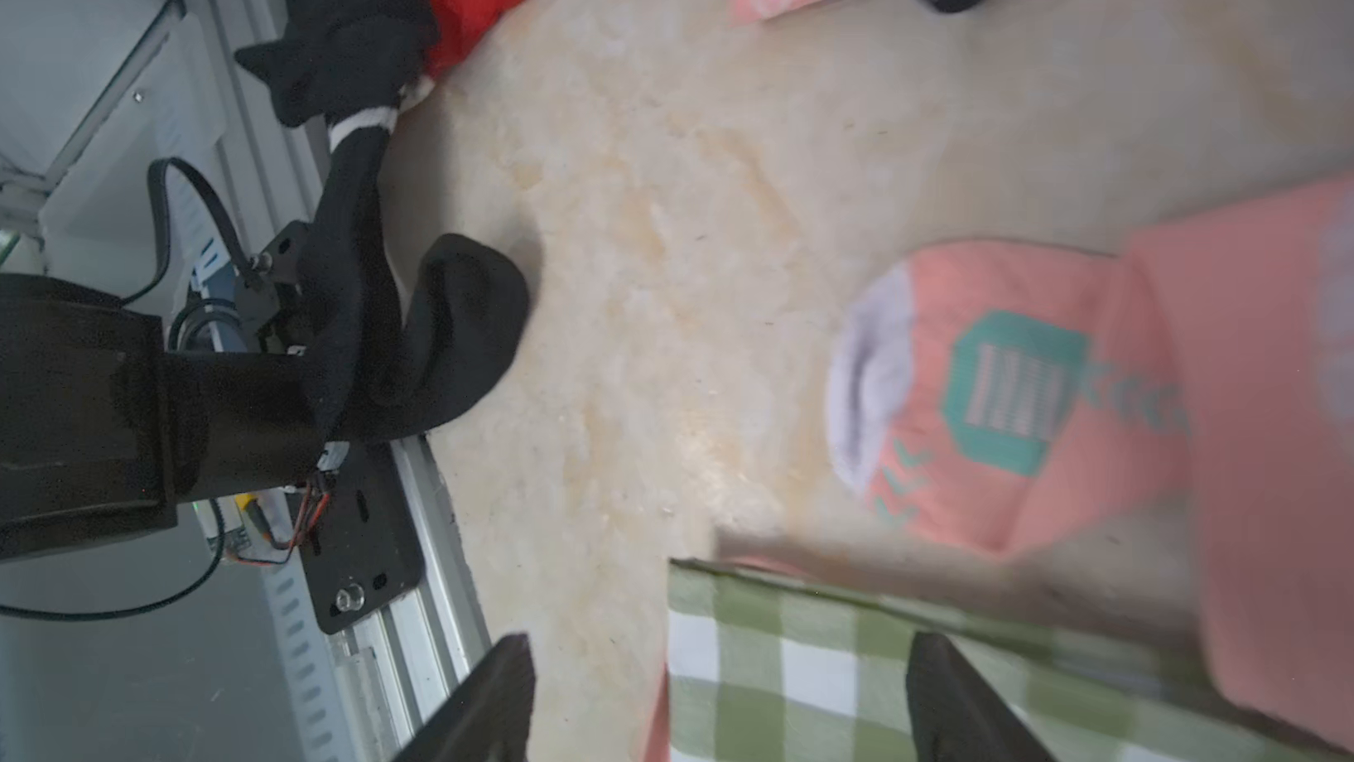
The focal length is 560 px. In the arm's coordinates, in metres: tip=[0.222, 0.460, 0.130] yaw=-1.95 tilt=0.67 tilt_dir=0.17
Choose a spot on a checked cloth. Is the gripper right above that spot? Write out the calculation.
Checked cloth: pixel (787, 653)
Where the gripper would land: (850, 510)
Offset right in the picture: about -0.019 m
Offset up in the picture: about -0.044 m
Picture right, in the arm's axes = (cos(yaw), sin(yaw)) = (cos(-1.95), sin(-1.95)) = (-0.370, -0.929)
Picture up, in the arm's axes = (-sin(yaw), cos(yaw)) = (0.929, -0.370)
Move = offset right * picture right + offset up * picture up = -0.019 * (-0.370, -0.929) + (-0.044) * (0.929, -0.370) = (-0.034, 0.034) m
New position = tip + move = (0.222, 0.460) + (-0.034, 0.034) = (0.188, 0.494) m
Distance to move = sqrt((-0.034)^2 + 0.034^2) = 0.048 m
Lined up (within 0.02 m)? 0.048 >= 0.02, so no
